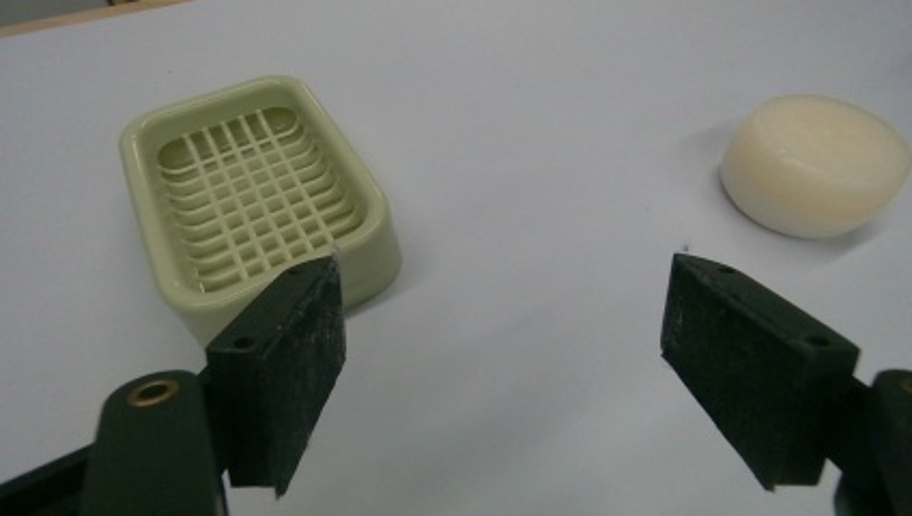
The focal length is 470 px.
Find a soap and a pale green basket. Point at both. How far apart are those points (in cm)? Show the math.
Soap: pixel (818, 158), depth ≈ 19.1 cm
Pale green basket: pixel (254, 190), depth ≈ 20.2 cm
Offset across the image ≈ 23.7 cm
Depth offset = 20.2 - 19.1 = 1.1 cm
Total distance = √(offset across the image² + depth offset²) = √(23.7² + 1.1²) = 23.7 cm
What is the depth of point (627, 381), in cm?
16.8
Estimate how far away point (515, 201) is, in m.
0.221
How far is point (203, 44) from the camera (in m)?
0.305
